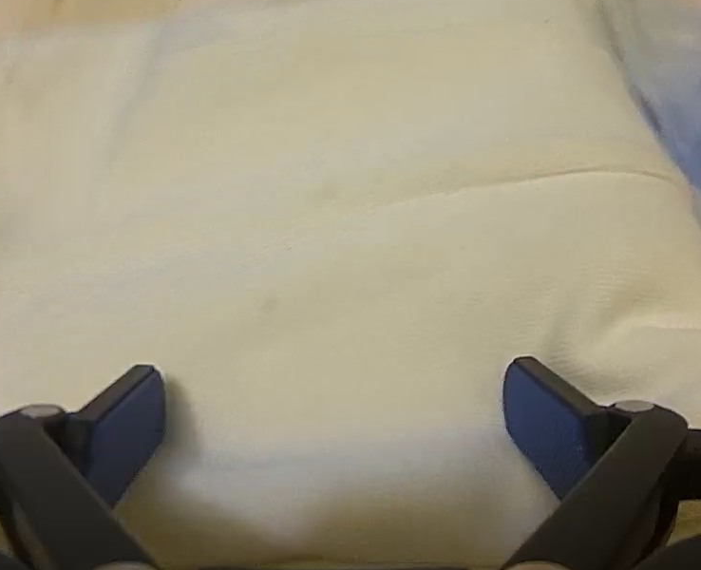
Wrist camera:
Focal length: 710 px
the point at (229, 541) distance to camera = 13.2 cm
the point at (251, 534) depth from viewpoint = 13.2 cm
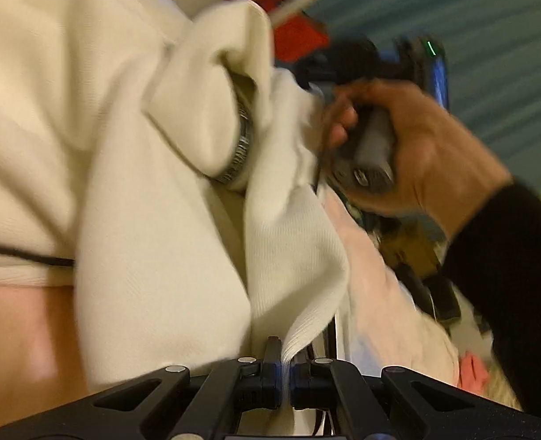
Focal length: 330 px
the point at (460, 86) distance to camera = 143.3 cm
the point at (477, 128) depth from viewpoint = 153.9 cm
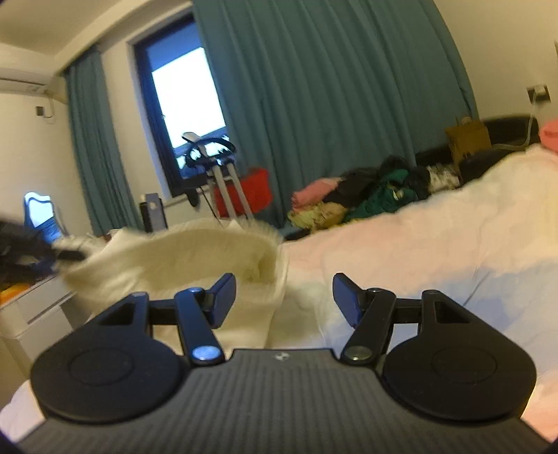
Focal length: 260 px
the point at (375, 22) distance to camera = 130.0 cm
the bed at pixel (436, 238) depth from viewpoint = 40.9 cm
